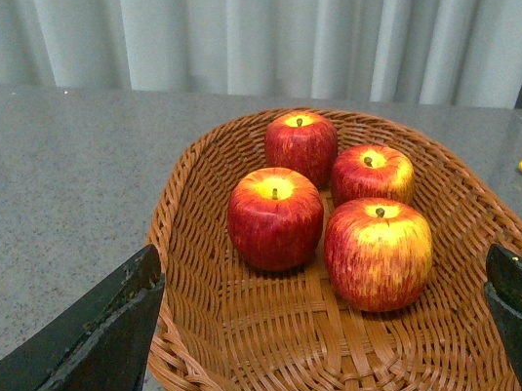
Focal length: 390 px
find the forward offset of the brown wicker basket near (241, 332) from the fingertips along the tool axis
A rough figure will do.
8 cm
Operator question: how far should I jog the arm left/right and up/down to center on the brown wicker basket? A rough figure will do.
left by 3 cm, down by 14 cm
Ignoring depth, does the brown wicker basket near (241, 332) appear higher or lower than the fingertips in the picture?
lower
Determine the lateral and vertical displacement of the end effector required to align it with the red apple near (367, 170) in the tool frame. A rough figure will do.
right by 6 cm, down by 8 cm
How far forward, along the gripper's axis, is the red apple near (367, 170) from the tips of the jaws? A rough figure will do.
19 cm
